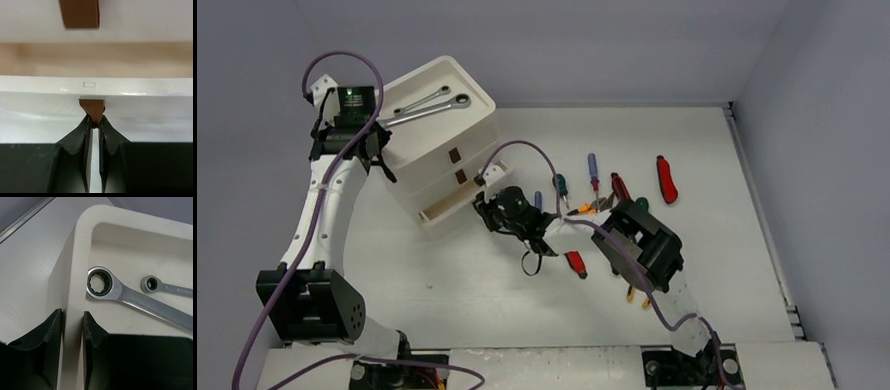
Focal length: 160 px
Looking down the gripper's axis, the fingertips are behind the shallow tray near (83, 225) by 4 centimetres.
